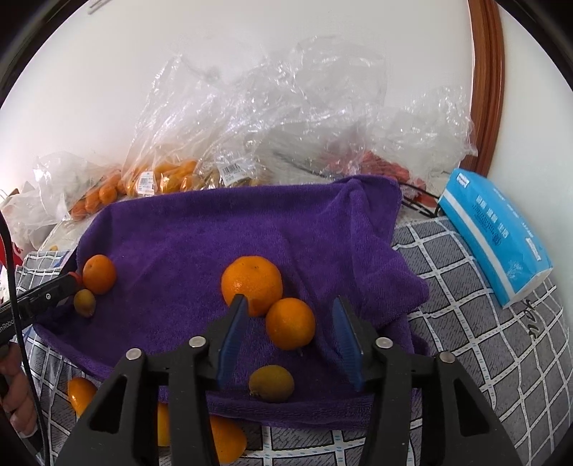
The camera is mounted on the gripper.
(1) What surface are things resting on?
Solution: They are resting on a dark grey cloth with a white checked pattern.
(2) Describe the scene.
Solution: A purple cloth forms a hollow holding orange fruit and smaller brownish round items, with more orange fruit in front of it. Clear plastic bags with orange and reddish contents sit behind it against a pale wall. Black gripper fingers reach in from the bottom, and part of a person's hand shows at the left edge.
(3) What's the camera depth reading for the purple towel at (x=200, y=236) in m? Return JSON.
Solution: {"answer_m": 0.220}
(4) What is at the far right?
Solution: It is a blue and white box or packet leaning at an angle.
